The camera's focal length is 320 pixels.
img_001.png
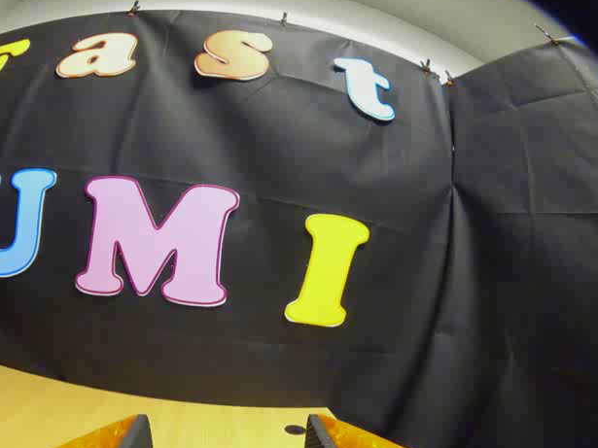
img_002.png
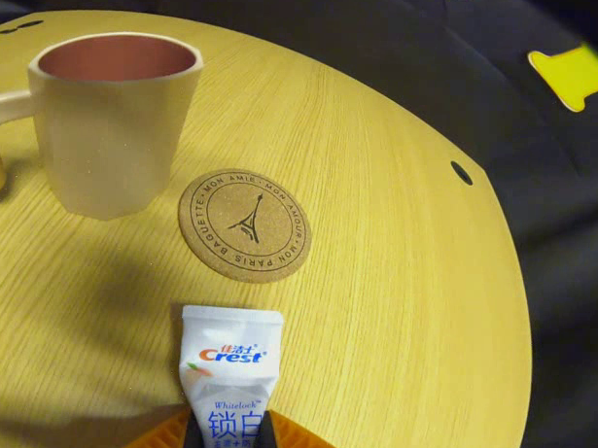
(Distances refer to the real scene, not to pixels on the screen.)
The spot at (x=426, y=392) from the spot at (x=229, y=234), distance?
193 millimetres
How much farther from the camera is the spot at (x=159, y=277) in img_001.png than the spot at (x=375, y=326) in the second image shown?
441 millimetres
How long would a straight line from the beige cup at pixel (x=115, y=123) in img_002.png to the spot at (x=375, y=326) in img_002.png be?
198 millimetres
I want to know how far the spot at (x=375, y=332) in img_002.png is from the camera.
194 millimetres
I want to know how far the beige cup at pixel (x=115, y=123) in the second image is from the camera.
102 millimetres
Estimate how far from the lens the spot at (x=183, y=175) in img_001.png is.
659 millimetres
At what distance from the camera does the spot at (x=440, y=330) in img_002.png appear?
230 millimetres
